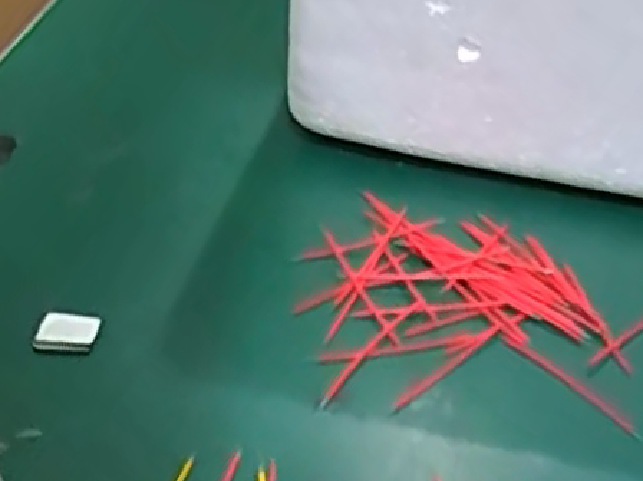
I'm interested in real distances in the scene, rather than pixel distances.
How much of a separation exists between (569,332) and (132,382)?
0.123 meters

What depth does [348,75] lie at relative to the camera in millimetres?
320

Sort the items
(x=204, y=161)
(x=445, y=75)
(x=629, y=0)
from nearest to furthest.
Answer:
1. (x=629, y=0)
2. (x=445, y=75)
3. (x=204, y=161)

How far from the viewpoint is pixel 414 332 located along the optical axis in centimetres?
28.5

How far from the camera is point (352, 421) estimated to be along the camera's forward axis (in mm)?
260

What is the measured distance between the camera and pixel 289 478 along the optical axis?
9.71 inches

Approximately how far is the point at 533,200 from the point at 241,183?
10.0 centimetres

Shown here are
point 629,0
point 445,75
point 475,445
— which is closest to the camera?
point 475,445

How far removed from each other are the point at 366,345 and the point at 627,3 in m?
0.125

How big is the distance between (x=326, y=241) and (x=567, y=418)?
3.50 inches

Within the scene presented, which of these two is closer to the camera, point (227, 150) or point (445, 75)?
point (445, 75)

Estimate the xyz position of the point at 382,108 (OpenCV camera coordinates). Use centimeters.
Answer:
(2.0, -4.3, 32.5)

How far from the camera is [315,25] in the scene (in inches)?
12.28

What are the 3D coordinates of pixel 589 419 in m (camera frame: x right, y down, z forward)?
(0.071, 0.047, 0.265)

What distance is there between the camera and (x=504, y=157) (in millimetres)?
328

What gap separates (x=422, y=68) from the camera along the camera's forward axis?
31.3 cm

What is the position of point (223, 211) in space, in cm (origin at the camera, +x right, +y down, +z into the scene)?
(-3.2, -0.9, 32.5)

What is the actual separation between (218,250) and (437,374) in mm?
79

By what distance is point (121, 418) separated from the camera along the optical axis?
25.8cm

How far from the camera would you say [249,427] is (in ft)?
0.840

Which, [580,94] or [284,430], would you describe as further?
[580,94]

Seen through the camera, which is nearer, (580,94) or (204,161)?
(580,94)

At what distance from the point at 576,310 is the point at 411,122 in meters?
0.082
